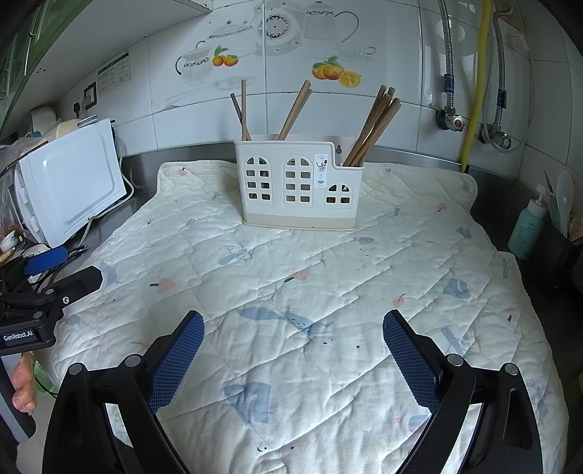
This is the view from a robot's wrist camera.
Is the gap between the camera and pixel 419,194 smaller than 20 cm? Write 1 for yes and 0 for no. 0
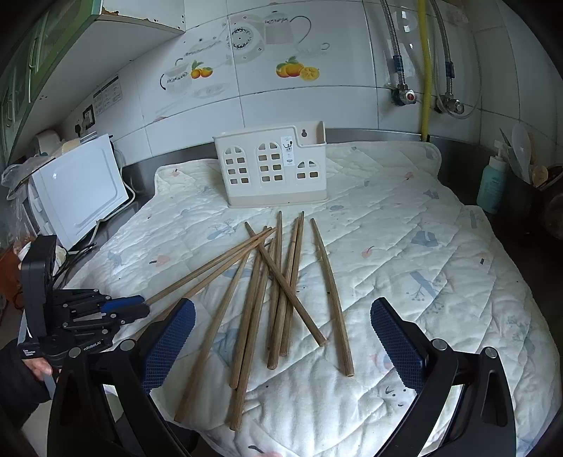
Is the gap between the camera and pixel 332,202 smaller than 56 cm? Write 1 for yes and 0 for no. 1
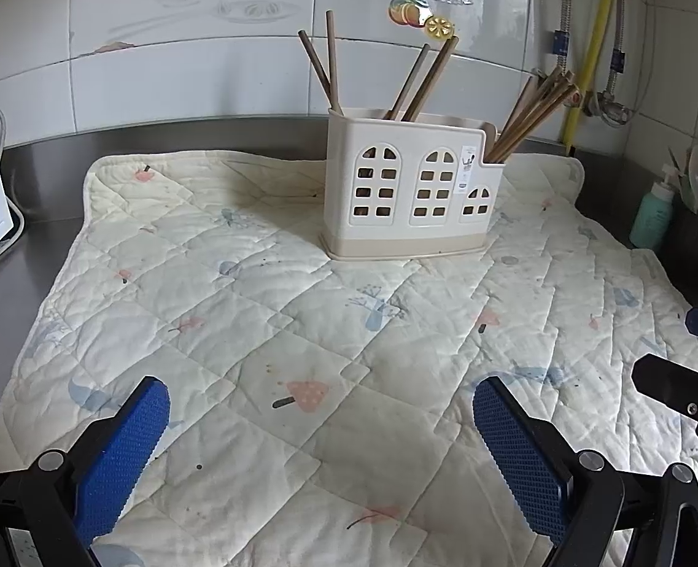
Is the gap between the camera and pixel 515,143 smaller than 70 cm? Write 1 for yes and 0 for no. 1
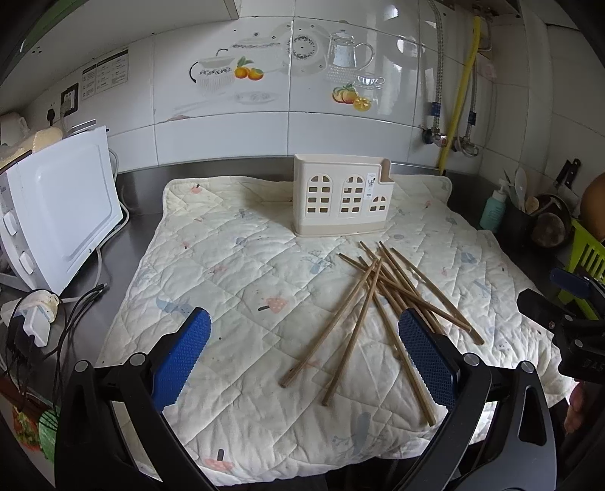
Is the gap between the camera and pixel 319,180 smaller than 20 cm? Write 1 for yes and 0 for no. 0
